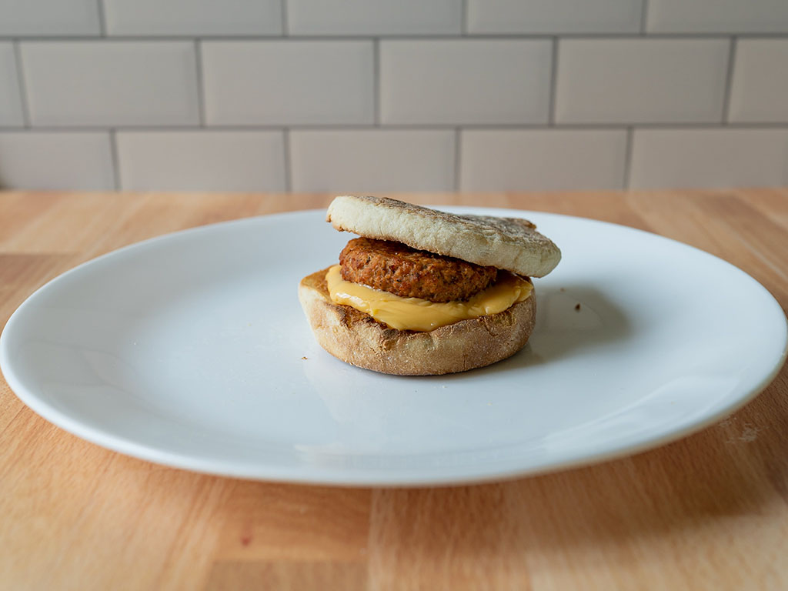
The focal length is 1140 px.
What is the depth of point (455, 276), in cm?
43.8
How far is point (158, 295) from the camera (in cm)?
50.4
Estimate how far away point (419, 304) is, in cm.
43.8
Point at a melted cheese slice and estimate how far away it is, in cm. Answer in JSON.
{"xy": [425, 307], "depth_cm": 43.7}
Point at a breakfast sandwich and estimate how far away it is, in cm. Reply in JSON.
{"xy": [426, 288], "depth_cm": 43.6}
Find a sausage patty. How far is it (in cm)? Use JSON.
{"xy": [412, 271], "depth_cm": 43.5}
